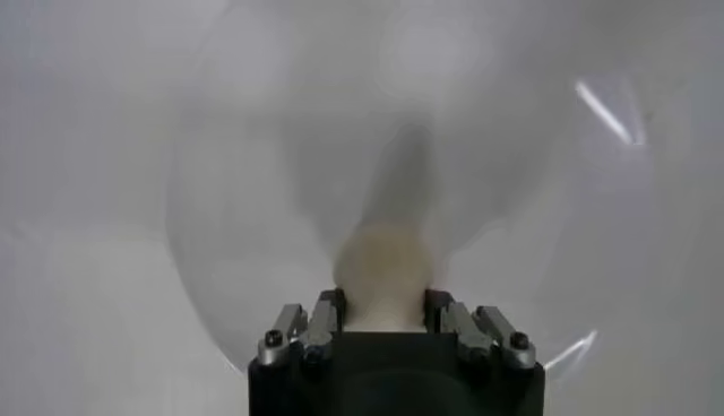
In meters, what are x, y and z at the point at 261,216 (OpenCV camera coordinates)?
(-0.069, 0.005, 0.246)

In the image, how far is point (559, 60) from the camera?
9.62 inches

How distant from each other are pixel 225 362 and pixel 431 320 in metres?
0.145

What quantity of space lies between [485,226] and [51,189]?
0.291 m

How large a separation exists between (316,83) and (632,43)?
220 mm

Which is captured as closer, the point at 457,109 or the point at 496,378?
the point at 496,378

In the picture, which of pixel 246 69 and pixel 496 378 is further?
pixel 246 69

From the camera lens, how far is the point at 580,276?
0.255 metres

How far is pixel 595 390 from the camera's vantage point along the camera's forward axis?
0.259 metres

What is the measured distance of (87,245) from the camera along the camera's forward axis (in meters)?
0.245

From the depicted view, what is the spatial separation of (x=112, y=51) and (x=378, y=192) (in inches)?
7.77

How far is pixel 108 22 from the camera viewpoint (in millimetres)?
240

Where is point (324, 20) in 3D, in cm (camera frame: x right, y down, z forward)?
(-2.7, -11.9, 23.2)

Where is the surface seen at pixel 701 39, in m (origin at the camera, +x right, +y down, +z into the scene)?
(0.233, -0.118, 0.256)

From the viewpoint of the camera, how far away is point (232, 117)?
23.7 cm

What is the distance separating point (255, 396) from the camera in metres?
0.129

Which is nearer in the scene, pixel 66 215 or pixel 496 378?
pixel 496 378

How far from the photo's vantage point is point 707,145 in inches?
10.21

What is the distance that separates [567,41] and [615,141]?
76 mm

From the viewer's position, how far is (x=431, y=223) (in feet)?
0.813

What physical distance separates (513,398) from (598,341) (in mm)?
174
